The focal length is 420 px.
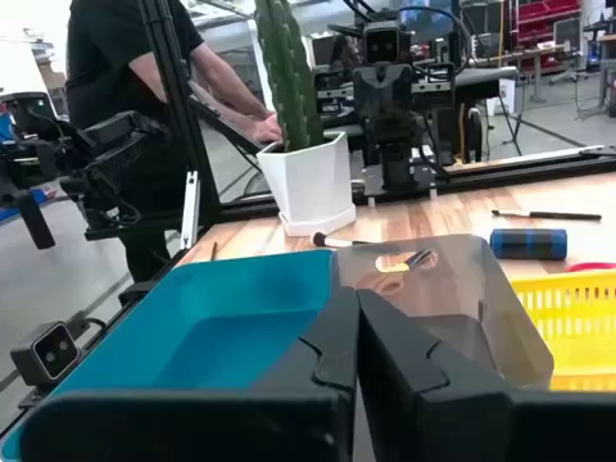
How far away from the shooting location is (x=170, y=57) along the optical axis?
2.307ft

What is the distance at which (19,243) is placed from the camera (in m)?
4.394

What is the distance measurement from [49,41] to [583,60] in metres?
5.758

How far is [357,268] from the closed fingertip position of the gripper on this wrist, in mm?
289

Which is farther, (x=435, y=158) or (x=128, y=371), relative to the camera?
(x=435, y=158)

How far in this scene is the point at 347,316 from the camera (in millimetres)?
86

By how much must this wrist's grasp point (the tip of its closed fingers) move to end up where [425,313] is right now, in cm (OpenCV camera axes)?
(10.1, 6.1, 29.1)

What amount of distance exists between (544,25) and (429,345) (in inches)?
229.11

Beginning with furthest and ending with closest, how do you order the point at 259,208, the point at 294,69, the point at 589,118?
1. the point at 589,118
2. the point at 259,208
3. the point at 294,69

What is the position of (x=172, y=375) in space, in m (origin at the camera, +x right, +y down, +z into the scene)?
(-0.129, 0.138, 0.399)

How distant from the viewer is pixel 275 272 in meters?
0.453

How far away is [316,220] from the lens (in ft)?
2.129

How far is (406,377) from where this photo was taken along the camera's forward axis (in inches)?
2.45

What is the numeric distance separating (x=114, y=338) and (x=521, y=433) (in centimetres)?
40.1

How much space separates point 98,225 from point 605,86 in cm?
541.4

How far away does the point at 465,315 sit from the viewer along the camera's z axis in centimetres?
39.2

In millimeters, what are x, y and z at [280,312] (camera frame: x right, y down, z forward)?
(-30, 91, 466)

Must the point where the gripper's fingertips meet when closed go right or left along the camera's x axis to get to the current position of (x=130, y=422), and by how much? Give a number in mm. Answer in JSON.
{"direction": "left", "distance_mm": 28}

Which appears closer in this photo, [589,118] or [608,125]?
[608,125]

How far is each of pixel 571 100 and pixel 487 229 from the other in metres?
5.486

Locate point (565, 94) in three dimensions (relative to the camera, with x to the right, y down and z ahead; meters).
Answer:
(3.080, -1.634, 4.888)

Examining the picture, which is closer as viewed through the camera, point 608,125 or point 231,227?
point 231,227

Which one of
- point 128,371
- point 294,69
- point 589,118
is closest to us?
point 128,371

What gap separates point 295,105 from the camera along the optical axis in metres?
0.614

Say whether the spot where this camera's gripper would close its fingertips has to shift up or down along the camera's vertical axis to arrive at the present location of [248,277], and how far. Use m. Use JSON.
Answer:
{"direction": "down", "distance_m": 0.033}

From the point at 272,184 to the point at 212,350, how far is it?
1.013 ft

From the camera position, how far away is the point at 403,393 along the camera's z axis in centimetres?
6.4
